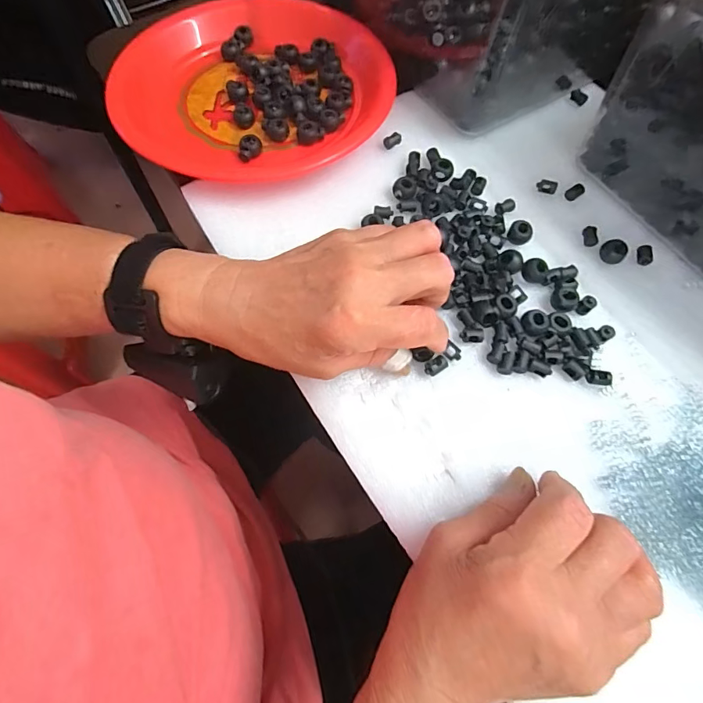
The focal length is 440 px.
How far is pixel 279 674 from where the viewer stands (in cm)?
36.5

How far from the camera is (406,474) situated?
0.874 ft

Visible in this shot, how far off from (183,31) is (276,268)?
0.307m

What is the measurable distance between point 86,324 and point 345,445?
7.04 inches

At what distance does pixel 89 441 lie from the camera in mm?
262

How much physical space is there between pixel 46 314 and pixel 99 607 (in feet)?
0.560

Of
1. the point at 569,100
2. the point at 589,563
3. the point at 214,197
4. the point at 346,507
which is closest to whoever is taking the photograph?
the point at 589,563

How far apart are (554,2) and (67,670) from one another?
0.481m

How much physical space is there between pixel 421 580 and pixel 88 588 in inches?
6.17

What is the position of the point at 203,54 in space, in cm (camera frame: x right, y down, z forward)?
(-13.8, -27.7, 39.9)

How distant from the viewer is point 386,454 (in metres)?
0.270

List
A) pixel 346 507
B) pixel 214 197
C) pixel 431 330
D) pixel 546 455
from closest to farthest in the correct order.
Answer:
pixel 431 330 < pixel 546 455 < pixel 214 197 < pixel 346 507

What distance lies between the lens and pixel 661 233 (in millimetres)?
334

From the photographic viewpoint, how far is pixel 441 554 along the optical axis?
21.3cm

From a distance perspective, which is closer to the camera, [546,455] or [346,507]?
[546,455]

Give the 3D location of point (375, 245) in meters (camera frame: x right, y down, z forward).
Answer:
(0.013, -0.058, 0.239)

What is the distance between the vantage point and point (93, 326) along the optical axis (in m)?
0.273

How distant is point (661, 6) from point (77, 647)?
45.4 centimetres

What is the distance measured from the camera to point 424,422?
280mm

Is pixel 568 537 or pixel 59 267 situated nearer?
pixel 568 537

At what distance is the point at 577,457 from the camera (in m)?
0.271

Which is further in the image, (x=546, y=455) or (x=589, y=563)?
(x=546, y=455)

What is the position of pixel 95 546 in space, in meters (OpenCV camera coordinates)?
(-0.128, 0.097, 0.219)
